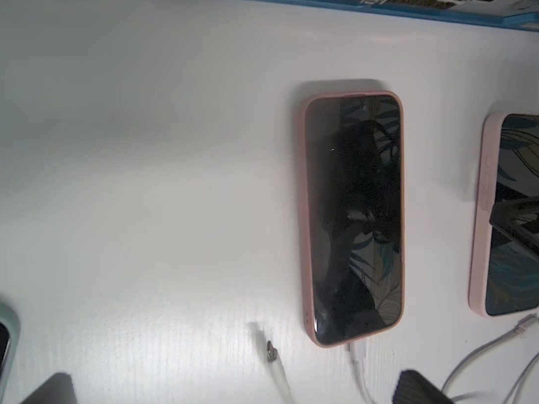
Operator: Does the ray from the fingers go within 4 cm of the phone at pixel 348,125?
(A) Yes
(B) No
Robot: B
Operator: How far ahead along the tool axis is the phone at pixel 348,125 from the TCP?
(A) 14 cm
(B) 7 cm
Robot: A
